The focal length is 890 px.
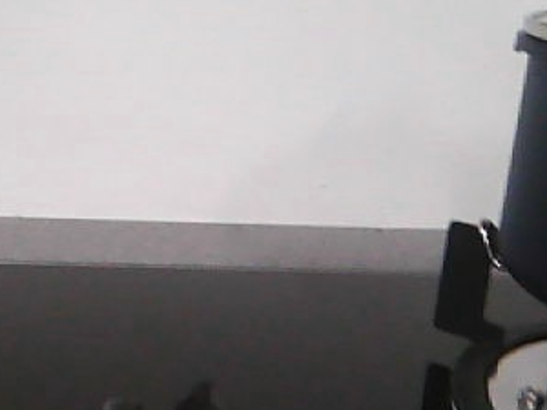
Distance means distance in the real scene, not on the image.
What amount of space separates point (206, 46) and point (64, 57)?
8.5 cm

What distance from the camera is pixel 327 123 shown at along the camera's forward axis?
0.563 m

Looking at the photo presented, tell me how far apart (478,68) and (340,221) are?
0.412 feet

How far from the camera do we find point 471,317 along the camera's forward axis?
0.384 m

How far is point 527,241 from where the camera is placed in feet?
1.009

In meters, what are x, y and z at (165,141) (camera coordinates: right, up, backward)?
(-0.066, 0.039, -0.545)

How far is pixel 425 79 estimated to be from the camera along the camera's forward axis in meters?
0.566

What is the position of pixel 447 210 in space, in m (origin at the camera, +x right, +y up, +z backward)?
(0.111, -0.004, -0.594)

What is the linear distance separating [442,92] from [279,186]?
0.377 feet

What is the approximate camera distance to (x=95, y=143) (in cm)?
53.6

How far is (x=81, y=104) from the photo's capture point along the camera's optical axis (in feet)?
1.731

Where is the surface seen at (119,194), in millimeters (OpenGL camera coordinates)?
(-95, 7, -549)

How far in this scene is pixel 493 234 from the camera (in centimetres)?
36.0

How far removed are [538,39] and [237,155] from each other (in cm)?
28.6

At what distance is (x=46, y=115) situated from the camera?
0.525 meters

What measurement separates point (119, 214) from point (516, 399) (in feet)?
0.938

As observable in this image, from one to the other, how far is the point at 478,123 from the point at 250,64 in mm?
149

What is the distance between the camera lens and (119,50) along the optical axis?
1.716 feet
